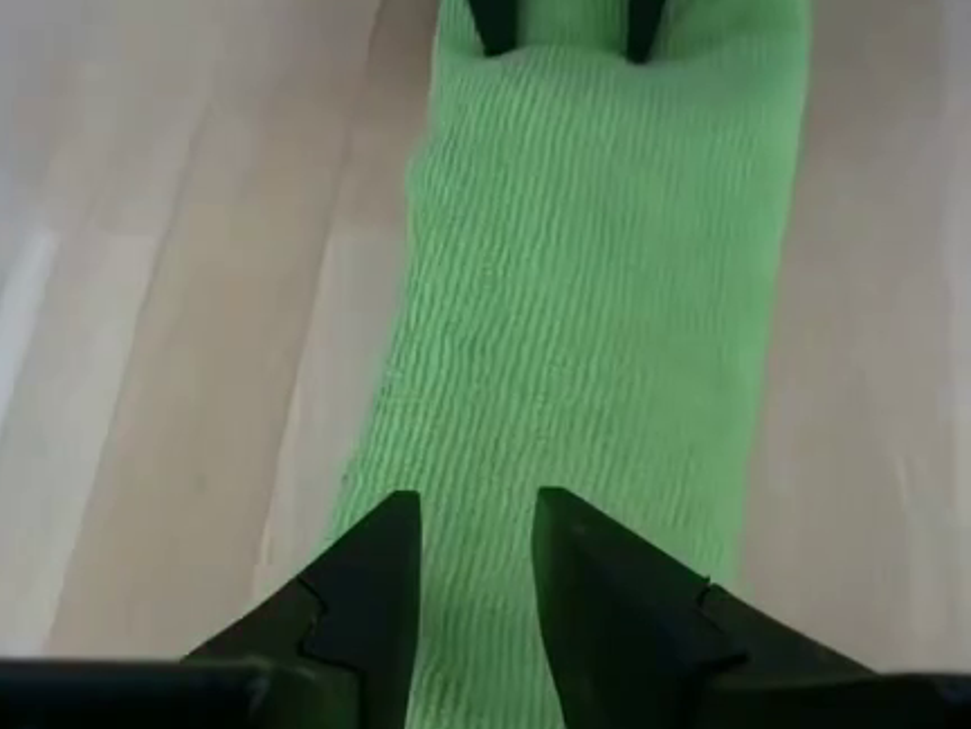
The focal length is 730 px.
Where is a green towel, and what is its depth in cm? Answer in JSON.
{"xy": [601, 172], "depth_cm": 15.6}
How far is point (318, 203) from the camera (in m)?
0.183
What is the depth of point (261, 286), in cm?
18.0
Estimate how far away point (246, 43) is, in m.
0.203
